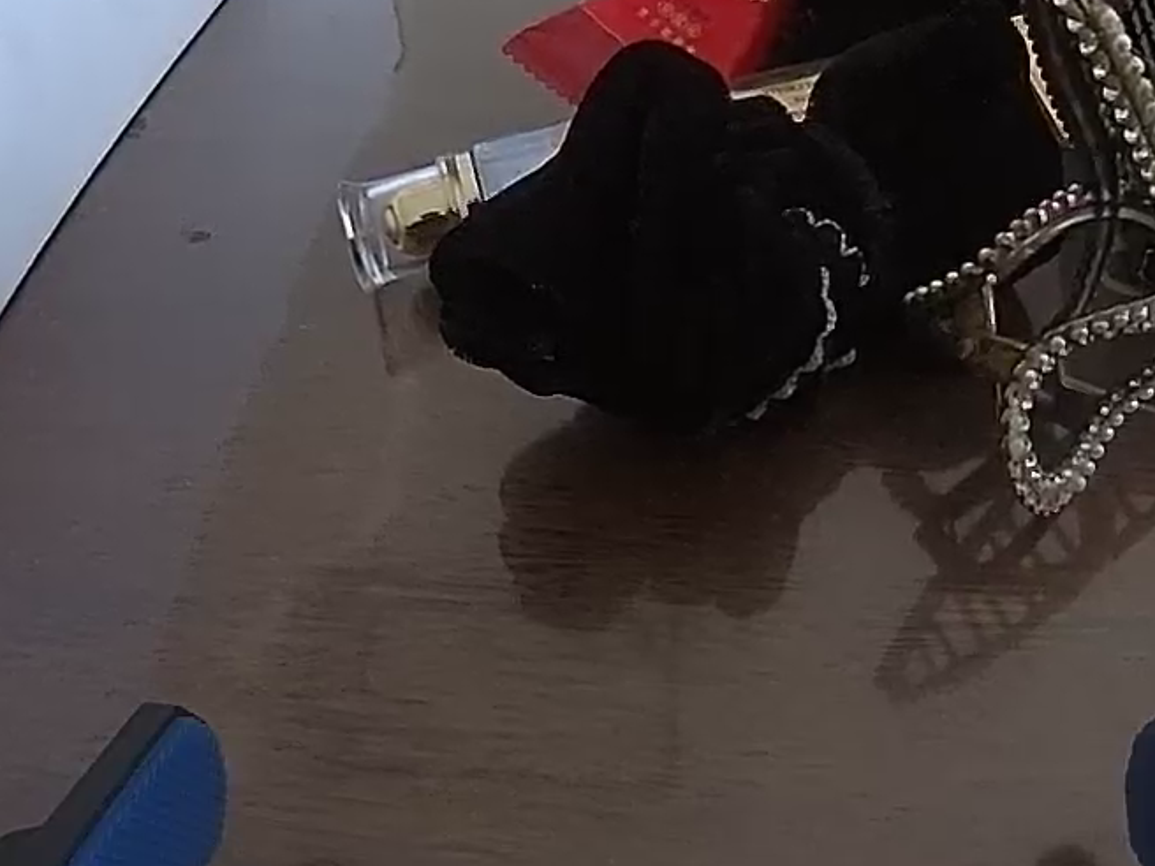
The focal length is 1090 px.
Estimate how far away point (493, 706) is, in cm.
13.6
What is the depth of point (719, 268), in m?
0.142
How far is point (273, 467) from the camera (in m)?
0.165
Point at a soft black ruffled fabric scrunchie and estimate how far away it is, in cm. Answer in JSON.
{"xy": [675, 278], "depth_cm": 14.2}
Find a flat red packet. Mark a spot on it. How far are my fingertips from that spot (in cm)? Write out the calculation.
Where the fingertips would meet: at (662, 688), depth: about 13.1 cm
Flat red packet: at (675, 11), depth: about 20.6 cm
Ahead = object depth - fingertip depth = 20.6 - 13.1 = 7.5 cm
Right of the fingertips: about 0.2 cm
Down from the fingertips: about -11.3 cm
Straight-line distance = sqrt(ahead^2 + right^2 + down^2) = sqrt(7.5^2 + 0.2^2 + (-11.3)^2) = 13.6 cm
